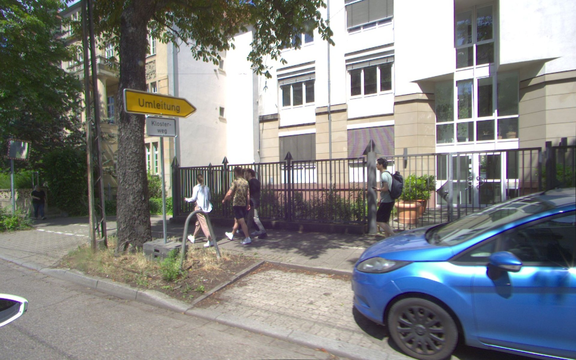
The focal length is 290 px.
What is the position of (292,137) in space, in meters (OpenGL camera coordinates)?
(0.21, 2.43, -15.47)

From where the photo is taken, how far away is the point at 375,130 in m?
13.4

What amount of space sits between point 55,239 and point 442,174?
14.1 meters

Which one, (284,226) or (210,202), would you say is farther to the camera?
(284,226)

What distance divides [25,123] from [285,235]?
15.8 meters

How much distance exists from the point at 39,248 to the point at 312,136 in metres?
11.3

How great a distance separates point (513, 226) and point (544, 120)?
1125 cm

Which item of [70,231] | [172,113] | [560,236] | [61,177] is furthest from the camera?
[61,177]

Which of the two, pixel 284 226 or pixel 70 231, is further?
pixel 70 231

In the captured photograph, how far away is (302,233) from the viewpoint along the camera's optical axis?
8245 millimetres

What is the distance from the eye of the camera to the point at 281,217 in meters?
9.18

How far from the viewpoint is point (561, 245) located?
3306 mm

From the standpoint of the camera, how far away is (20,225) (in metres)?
10.8

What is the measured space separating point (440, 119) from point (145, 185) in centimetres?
1224

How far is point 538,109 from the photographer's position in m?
10.7

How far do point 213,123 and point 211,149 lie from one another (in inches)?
79.7

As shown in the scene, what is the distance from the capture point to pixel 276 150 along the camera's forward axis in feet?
52.1

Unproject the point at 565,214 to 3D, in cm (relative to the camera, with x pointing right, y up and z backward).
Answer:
(216, -22, -229)

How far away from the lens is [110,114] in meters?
21.1

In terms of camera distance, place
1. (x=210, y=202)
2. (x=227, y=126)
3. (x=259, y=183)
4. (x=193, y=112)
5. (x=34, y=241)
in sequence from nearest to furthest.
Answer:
1. (x=193, y=112)
2. (x=210, y=202)
3. (x=259, y=183)
4. (x=34, y=241)
5. (x=227, y=126)

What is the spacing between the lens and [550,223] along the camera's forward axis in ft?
7.55

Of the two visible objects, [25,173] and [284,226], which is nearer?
[284,226]

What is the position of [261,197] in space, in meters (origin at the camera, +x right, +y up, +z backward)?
(-0.71, -0.30, -7.82)
